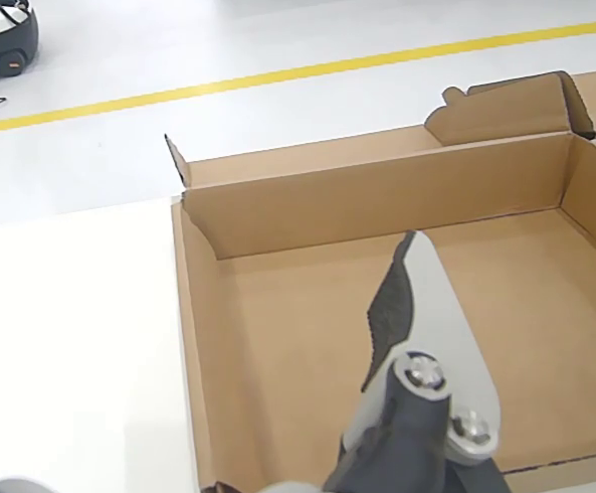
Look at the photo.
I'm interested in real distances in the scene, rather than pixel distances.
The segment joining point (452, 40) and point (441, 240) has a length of two hundred eight centimetres.
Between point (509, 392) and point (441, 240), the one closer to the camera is point (509, 392).
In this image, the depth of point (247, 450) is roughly twenty-eight centimetres.
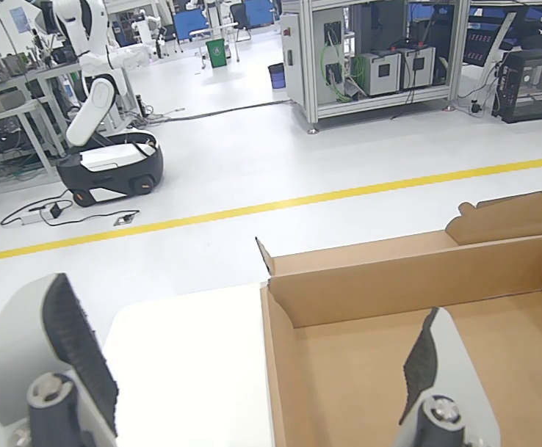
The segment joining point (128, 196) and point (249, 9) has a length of four hundred ninety-two centimetres.
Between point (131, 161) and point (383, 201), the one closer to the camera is point (383, 201).
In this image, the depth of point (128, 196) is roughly two hundred fifty-four centimetres.
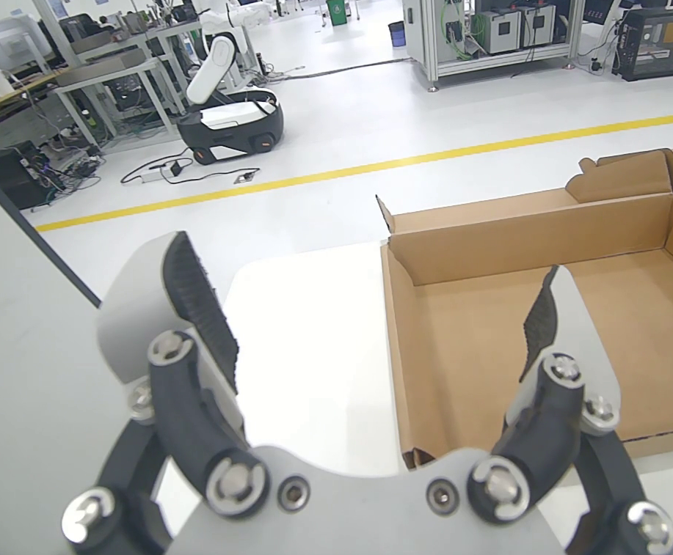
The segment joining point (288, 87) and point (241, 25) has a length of one hundred sixty-one centimetres.
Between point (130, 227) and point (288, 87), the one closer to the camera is point (130, 227).
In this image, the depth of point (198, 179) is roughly two hundred forty-two centimetres.
